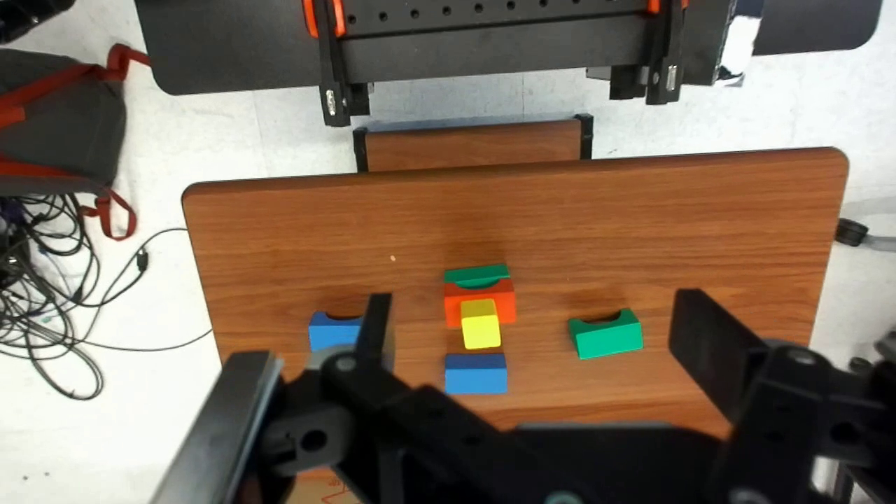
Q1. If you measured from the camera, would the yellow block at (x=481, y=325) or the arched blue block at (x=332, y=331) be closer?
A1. the yellow block

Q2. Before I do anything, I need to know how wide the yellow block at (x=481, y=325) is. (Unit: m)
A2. 0.031 metres

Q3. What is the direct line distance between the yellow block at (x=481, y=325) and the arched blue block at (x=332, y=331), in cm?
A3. 15.5 centimetres

